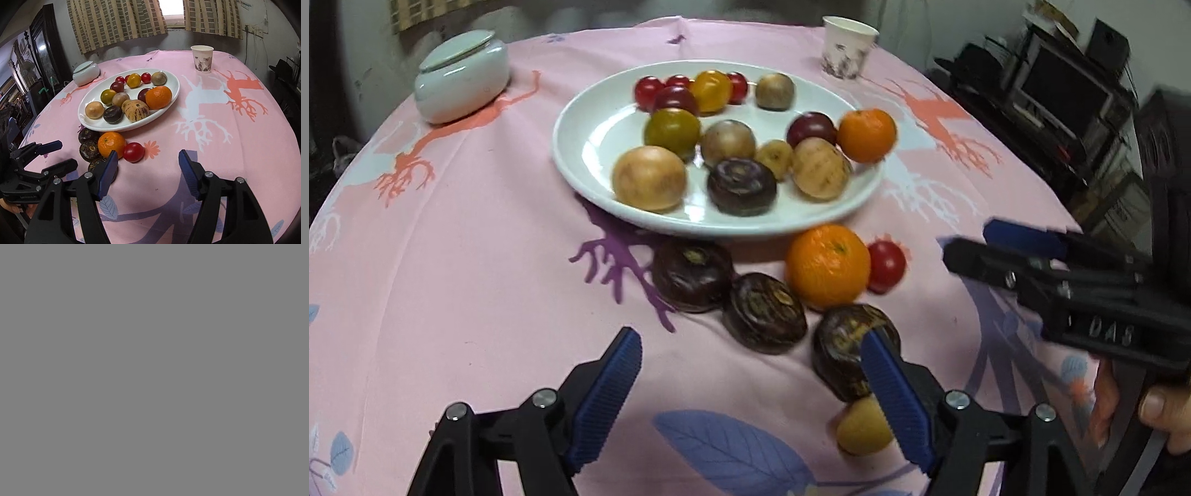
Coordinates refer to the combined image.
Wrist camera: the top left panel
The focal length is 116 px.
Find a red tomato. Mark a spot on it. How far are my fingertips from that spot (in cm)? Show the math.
Where the fingertips would meet: pixel (150, 154), depth: about 12.9 cm
Red tomato: pixel (134, 152), depth: about 16.0 cm
Forward = object depth - fingertip depth = 16.0 - 12.9 = 3.1 cm
Right of the fingertips: about -2.3 cm
Down from the fingertips: about 0.6 cm
Total distance = sqrt(forward^2 + right^2 + down^2) = sqrt(3.1^2 + (-2.3)^2 + 0.6^2) = 3.9 cm
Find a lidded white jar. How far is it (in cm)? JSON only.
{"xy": [86, 73], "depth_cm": 42.2}
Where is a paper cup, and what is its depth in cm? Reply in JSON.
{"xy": [202, 59], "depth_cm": 27.4}
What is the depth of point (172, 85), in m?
0.266
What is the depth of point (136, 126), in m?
0.187
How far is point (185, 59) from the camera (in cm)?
39.8
